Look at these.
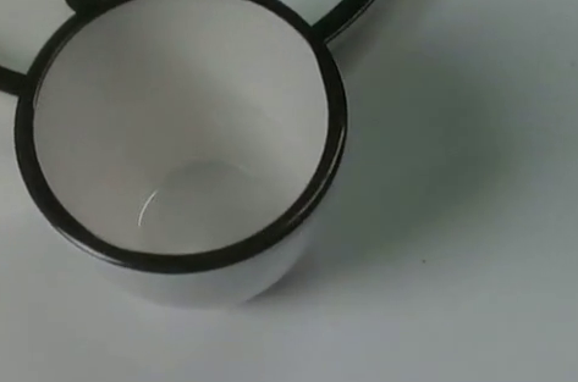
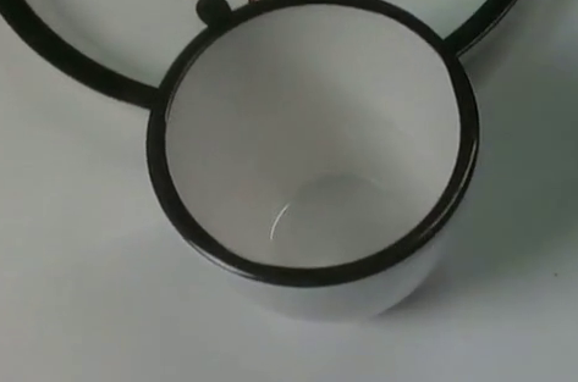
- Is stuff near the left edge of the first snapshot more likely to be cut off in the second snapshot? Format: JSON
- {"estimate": "no"}
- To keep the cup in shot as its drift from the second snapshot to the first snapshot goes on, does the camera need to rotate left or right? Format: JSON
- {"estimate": "left"}
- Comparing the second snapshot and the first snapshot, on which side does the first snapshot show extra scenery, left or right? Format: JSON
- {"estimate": "right"}
